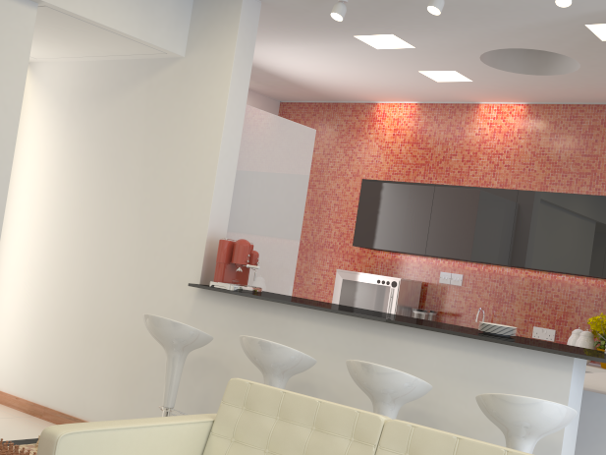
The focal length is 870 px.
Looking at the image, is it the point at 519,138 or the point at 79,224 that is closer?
the point at 79,224

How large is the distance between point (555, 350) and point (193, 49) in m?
3.30

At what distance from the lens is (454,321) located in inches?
317

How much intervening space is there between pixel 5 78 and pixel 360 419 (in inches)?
124

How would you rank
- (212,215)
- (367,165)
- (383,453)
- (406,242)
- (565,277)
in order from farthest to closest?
(367,165)
(406,242)
(565,277)
(212,215)
(383,453)

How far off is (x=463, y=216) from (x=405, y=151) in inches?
45.4

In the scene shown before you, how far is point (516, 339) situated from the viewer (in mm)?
4640

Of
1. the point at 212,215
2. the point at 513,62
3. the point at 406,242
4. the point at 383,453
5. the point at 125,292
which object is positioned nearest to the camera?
the point at 383,453

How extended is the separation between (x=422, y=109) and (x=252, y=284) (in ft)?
9.92

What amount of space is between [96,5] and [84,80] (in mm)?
1354

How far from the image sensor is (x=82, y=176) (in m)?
6.64

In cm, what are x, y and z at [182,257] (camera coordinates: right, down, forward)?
(-82, 21, 591)

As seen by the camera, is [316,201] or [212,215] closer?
[212,215]

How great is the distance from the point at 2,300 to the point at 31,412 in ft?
3.25

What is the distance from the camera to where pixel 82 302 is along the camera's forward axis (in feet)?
21.2

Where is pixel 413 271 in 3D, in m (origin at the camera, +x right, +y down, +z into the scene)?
(1.06, 0.43, 8.38)

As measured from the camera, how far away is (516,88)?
7438 mm

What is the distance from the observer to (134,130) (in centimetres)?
636

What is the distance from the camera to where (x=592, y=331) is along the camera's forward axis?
7019 millimetres

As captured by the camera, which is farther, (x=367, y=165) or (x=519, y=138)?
(x=367, y=165)

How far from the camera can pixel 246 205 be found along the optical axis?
6344 millimetres

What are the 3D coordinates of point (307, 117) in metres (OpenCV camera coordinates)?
(0.05, -1.19, 9.39)

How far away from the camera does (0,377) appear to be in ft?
22.8
